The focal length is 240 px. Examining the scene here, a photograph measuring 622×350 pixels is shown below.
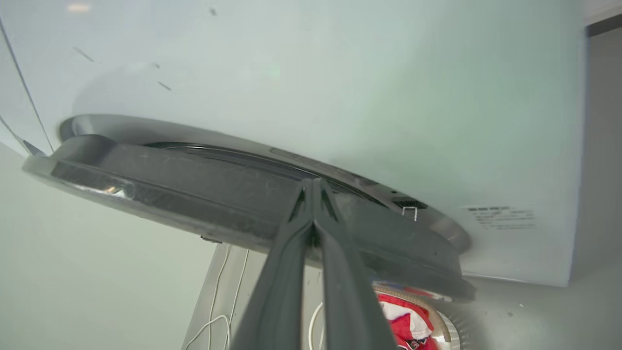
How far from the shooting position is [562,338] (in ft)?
1.302

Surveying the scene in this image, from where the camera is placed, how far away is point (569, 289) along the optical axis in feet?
1.368

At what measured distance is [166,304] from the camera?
1.008 meters

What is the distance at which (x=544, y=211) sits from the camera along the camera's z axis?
12.8cm

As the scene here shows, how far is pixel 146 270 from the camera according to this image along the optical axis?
0.965 m

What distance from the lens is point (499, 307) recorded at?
0.480 m

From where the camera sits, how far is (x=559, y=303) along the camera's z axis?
421 mm

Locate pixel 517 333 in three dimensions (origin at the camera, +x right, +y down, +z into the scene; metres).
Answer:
(0.410, 0.321, 0.444)

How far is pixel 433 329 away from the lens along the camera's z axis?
504 millimetres

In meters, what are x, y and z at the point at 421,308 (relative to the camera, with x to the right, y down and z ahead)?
(0.237, 0.293, 0.498)

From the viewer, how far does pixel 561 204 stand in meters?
0.118

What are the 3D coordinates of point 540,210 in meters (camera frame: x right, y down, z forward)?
(0.129, 0.022, 0.128)
